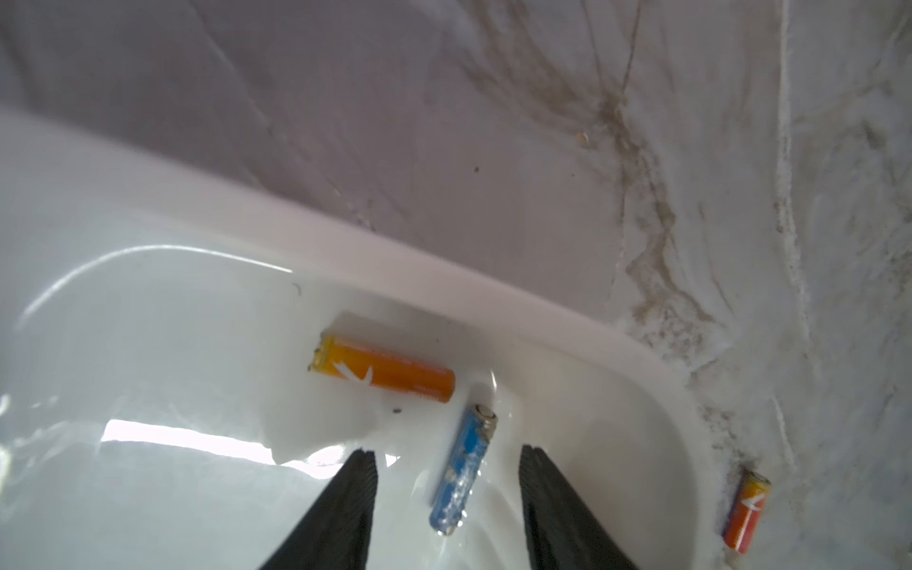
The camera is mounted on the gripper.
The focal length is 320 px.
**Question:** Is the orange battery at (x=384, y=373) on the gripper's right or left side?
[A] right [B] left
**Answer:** [B]

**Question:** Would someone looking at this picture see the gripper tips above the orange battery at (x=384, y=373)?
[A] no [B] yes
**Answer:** [A]

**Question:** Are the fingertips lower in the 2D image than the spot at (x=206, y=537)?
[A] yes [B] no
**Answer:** [B]

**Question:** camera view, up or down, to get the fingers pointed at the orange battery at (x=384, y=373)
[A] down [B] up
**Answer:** [B]

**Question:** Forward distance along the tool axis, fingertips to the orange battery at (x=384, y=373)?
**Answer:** 1.4 centimetres.

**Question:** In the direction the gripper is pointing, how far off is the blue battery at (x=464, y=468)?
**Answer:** 1.2 centimetres.

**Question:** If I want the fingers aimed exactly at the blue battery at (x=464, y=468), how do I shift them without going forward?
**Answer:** Right: 0.5 centimetres / down: 1.8 centimetres.

